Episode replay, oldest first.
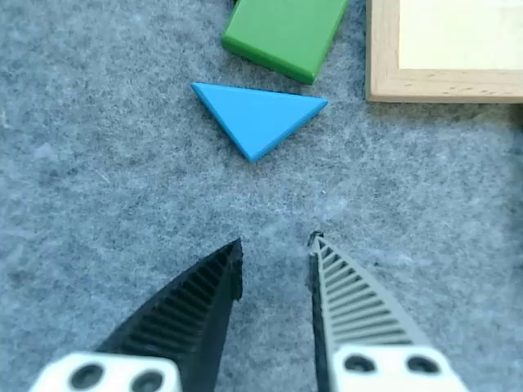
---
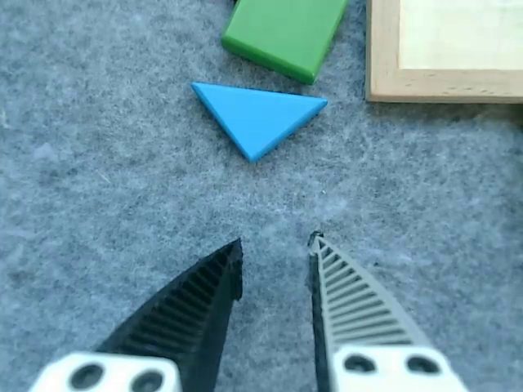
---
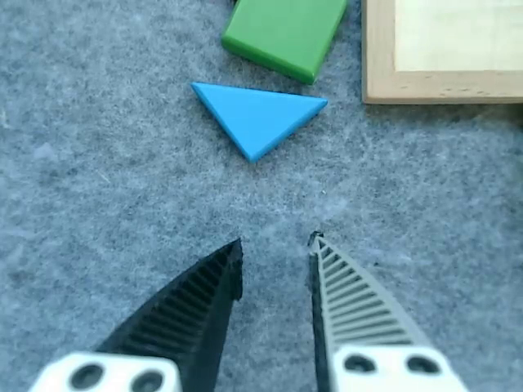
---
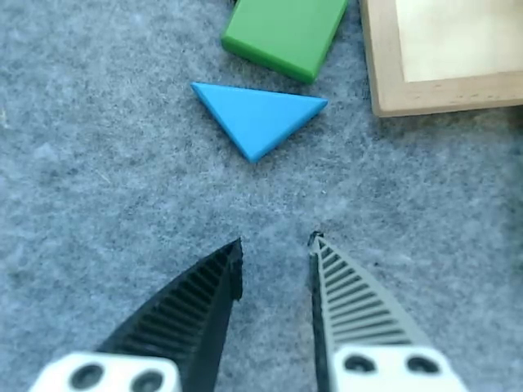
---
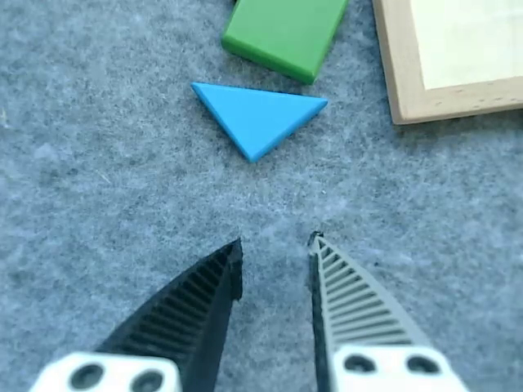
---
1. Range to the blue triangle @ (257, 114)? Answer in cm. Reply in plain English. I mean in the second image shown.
The blue triangle @ (257, 114) appears at a camera distance of 12.2 cm.
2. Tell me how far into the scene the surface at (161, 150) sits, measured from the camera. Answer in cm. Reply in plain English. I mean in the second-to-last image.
The depth of the surface at (161, 150) is 12.9 cm.
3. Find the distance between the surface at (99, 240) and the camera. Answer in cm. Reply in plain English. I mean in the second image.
The distance between the lens and the surface at (99, 240) is 12.7 cm.
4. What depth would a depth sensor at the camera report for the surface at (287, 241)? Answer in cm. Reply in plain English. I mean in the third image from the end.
The surface at (287, 241) is at a depth of 12.7 cm.
